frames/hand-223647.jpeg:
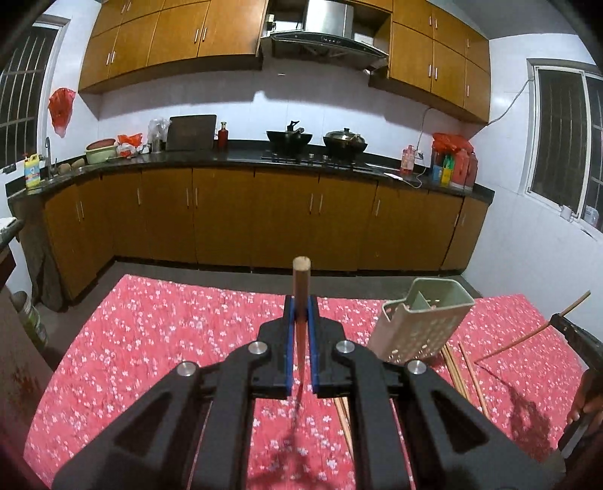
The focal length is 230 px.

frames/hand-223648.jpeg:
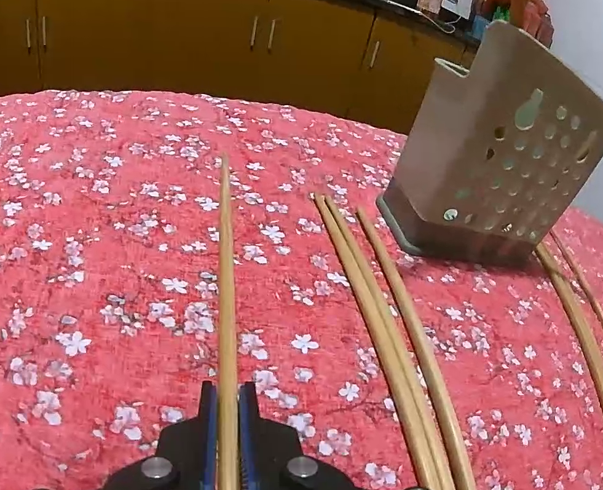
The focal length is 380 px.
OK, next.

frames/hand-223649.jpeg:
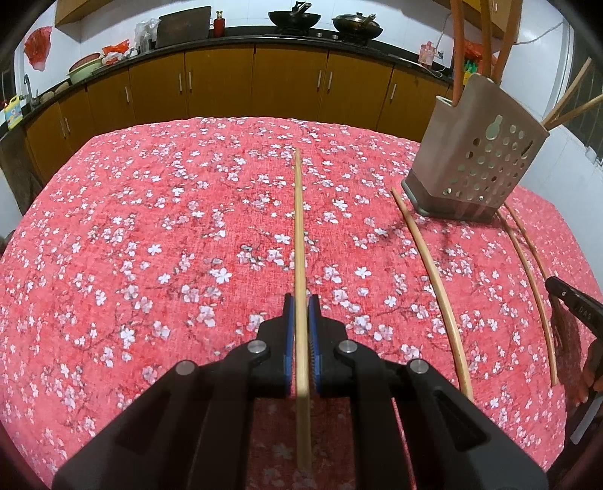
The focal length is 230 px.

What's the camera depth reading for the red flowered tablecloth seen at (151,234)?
0.15 m

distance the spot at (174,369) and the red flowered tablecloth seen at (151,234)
0.12 m

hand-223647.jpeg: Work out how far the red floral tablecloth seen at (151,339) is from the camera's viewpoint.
0.29 m

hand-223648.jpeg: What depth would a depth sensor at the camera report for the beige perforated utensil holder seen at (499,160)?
0.18 m

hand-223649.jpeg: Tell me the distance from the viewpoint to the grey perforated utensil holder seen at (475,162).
0.15 m

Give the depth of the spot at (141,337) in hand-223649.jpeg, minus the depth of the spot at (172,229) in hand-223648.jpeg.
-0.08 m

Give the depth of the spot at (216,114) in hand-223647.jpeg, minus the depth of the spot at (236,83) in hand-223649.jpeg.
0.57 m

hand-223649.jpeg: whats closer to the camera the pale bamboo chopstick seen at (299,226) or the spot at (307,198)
the pale bamboo chopstick seen at (299,226)

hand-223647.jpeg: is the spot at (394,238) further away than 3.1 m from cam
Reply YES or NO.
NO

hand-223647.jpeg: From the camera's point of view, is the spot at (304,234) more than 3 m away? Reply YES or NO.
NO

